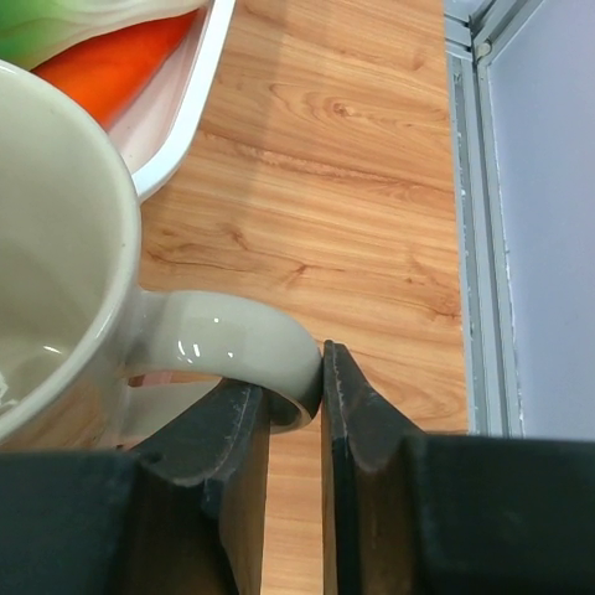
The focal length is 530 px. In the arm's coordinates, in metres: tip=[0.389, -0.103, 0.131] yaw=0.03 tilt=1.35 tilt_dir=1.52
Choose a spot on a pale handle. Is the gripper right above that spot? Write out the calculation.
Pale handle: at (210, 334)
Spot straight below the gripper: (273, 358)
Gap right in the image ~ -0.023 m
Gap up in the image ~ -0.008 m, ignoring height (the point only appears above the landing spot because of the viewpoint)
Image right, in the arm's axes = (cos(yaw), sin(yaw)) = (cos(0.03), sin(0.03)) = (1.000, 0.030)
Image up, in the arm's axes = (-sin(yaw), cos(yaw)) = (-0.030, 1.000)
Move = gap right * image right + gap up * image up = -0.023 * (1.000, 0.030) + (-0.008) * (-0.030, 1.000) = (-0.023, -0.009) m
Target = tip + move = (0.389, -0.103) + (-0.023, -0.009) = (0.366, -0.112) m
Distance to move = sqrt((-0.023)**2 + (-0.009)**2) = 0.025 m
Lined up (within 0.02 m)? 0.025 >= 0.02, so no
